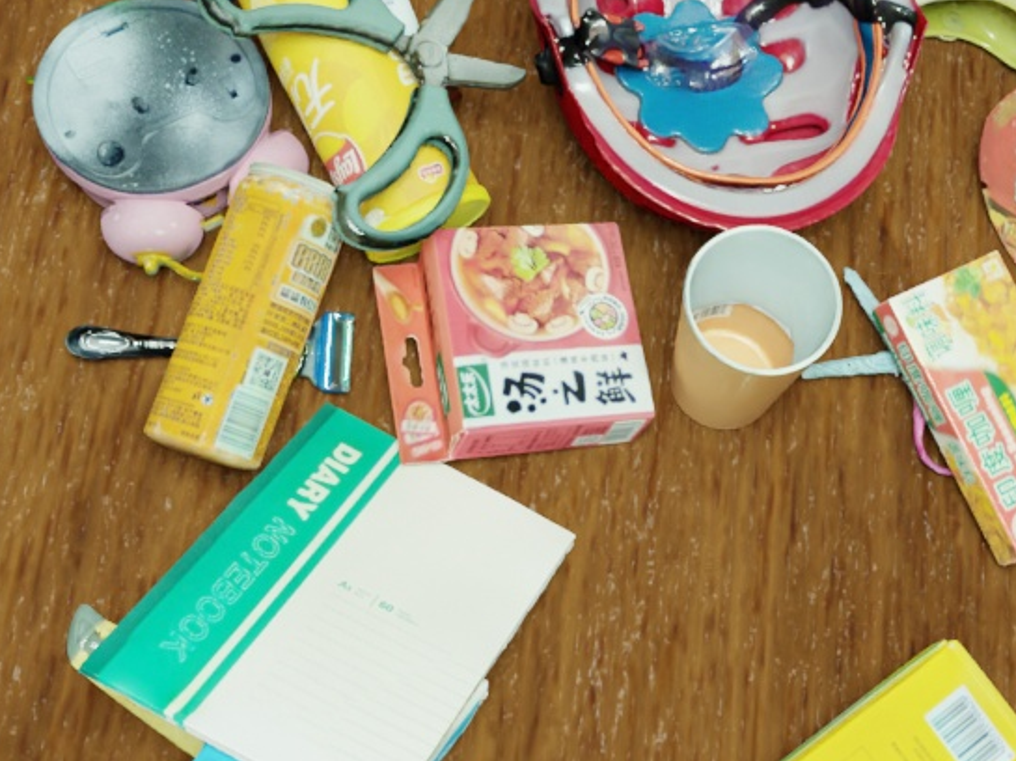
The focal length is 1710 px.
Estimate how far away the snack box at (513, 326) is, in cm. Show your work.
Opposite edges: (383, 344), (643, 346)
Physical span parallel to the image plane: about 13.6 cm
Span in the image = sqrt((643 - 383)^2 + (346 - 344)^2) = 260 px
Depth = focal length * physical span / span in the image = 1710 * 13.6 / 260 = 89.4 cm
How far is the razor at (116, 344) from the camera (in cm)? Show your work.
Opposite edges: (64, 348), (353, 348)
Physical span parallel to the image plane: about 14.9 cm
Span in the image = 353 - 64 = 289 px
Depth = focal length * physical span / span in the image = 1710 * 14.9 / 289 = 88.2 cm
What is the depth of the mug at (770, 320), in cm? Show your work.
Opposite edges: (749, 224), (749, 424)
Physical span parallel to the image plane: about 10.3 cm
Span in the image = 424 - 224 = 200 px
Depth = focal length * physical span / span in the image = 1710 * 10.3 / 200 = 88.1 cm
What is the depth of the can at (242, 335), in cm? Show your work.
Opposite edges: (306, 173), (199, 457)
Physical span parallel to the image plane: about 15.1 cm
Span in the image = sqrt((306 - 199)^2 + (457 - 173)^2) = 303 px
Depth = focal length * physical span / span in the image = 1710 * 15.1 / 303 = 85.2 cm
